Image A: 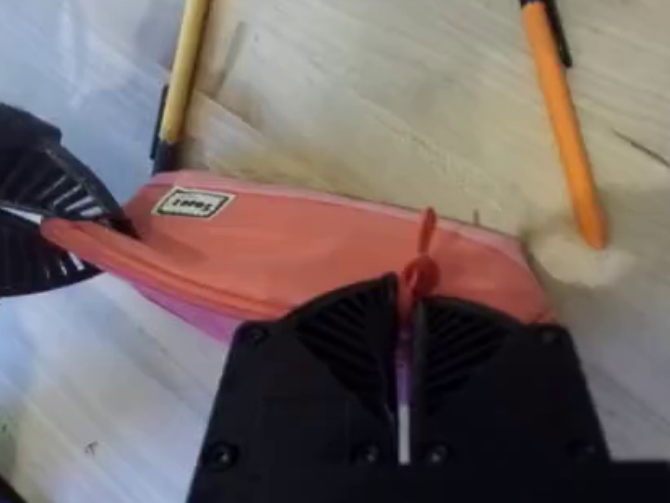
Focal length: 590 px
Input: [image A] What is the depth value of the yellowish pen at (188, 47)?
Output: Around 33.7 centimetres
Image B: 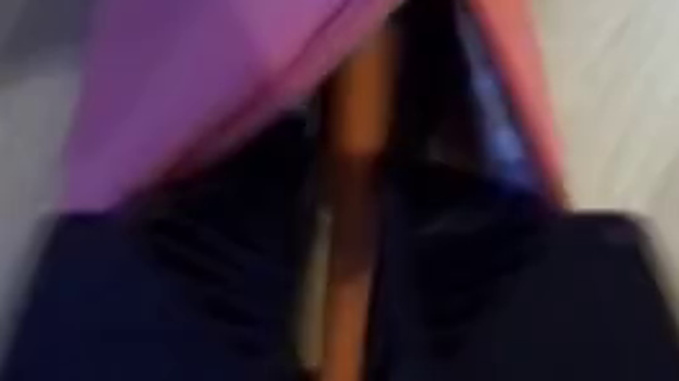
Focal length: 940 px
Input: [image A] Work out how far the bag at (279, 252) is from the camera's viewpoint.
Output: Around 23.4 centimetres
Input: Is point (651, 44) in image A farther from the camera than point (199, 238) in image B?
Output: Yes
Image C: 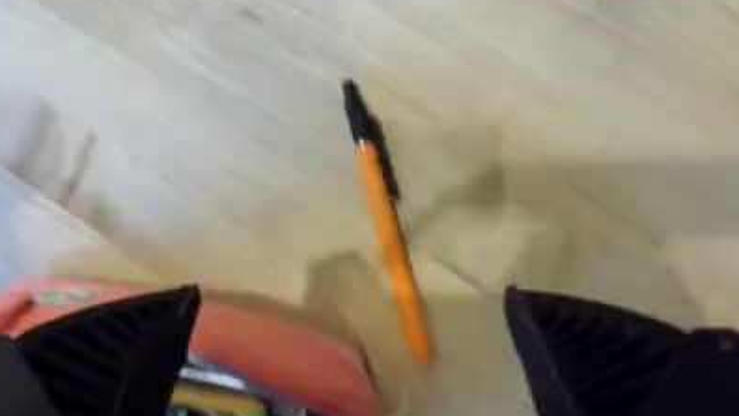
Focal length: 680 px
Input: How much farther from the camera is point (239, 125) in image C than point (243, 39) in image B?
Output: 19.2 centimetres
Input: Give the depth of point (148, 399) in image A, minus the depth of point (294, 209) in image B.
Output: 19.0 centimetres
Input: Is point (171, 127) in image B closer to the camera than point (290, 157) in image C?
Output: Yes
